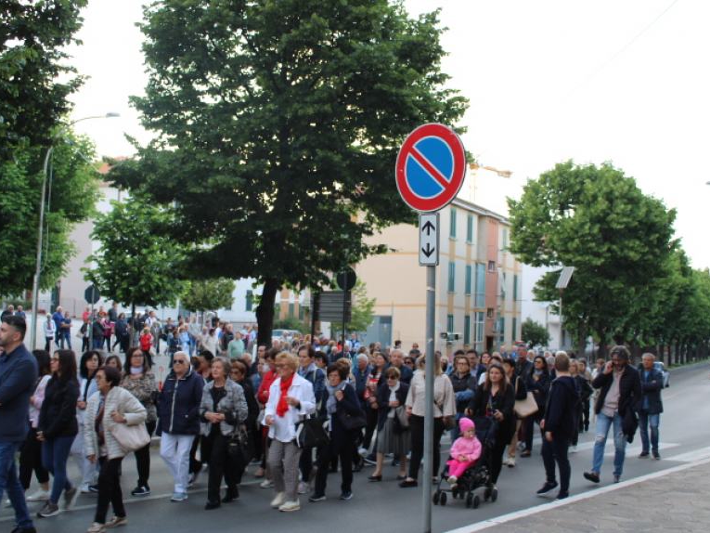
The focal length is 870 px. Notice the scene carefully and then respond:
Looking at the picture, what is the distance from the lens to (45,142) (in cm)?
1581

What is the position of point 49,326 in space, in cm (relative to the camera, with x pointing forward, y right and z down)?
(3312, -1164, 228)

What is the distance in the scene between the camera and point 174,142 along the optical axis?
21.8 metres

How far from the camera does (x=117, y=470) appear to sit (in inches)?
335

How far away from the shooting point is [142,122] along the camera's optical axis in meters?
22.2

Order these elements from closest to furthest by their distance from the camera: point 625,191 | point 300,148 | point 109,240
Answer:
point 300,148 → point 109,240 → point 625,191

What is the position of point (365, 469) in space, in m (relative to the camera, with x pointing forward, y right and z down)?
(13.44, 0.16, 3.13)

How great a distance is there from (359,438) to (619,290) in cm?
3845

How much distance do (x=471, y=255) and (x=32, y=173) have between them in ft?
96.9

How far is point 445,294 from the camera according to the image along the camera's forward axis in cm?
5266

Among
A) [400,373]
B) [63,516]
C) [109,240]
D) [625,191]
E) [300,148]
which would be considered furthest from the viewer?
[625,191]

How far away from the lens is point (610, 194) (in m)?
50.2

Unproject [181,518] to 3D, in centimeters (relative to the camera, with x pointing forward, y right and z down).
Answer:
(915, -183, 265)

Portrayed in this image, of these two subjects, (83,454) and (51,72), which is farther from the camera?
(51,72)

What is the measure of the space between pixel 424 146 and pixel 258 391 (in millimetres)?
5806

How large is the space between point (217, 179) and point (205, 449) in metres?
9.82

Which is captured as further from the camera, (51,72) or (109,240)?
(109,240)

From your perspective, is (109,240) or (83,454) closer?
(83,454)

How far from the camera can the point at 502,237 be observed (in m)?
62.9

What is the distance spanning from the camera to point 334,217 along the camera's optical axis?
22216 millimetres

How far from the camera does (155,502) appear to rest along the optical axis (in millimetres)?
9987

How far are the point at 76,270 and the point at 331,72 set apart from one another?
199 feet

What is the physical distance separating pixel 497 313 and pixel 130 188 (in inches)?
1677
